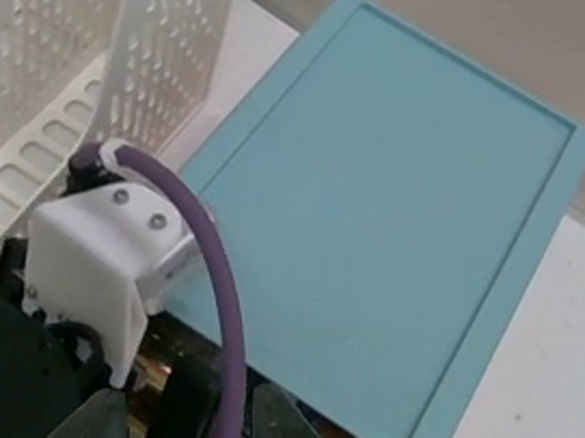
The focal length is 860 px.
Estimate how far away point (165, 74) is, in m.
0.499
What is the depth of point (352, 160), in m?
0.412
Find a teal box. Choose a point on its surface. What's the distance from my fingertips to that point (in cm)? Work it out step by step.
Where the fingertips would meet: at (190, 405), depth ≈ 14.9 cm
Teal box: at (385, 186), depth ≈ 40.8 cm
Forward = object depth − fingertip depth = 40.8 − 14.9 = 25.9 cm
Right of the fingertips ≈ 8.4 cm
Down from the fingertips ≈ -7.1 cm
Distance = √(forward² + right² + down²) = √(25.9² + 8.4² + (-7.1)²) = 28.1 cm
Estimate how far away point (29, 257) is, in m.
0.325
